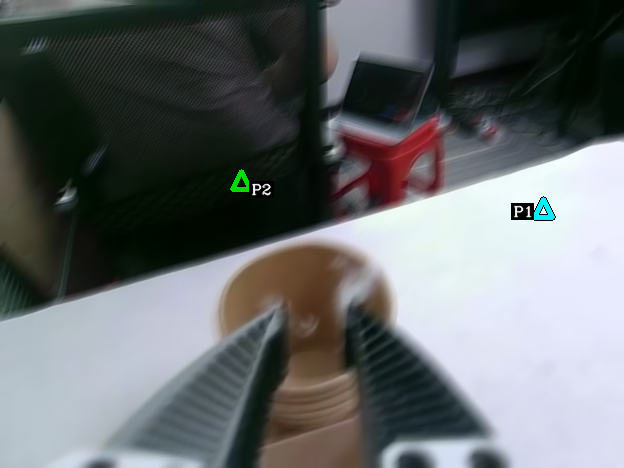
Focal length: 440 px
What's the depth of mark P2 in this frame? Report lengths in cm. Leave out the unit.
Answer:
76.6
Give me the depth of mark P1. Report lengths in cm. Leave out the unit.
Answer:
48.5
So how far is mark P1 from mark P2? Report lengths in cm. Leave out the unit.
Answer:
46.8
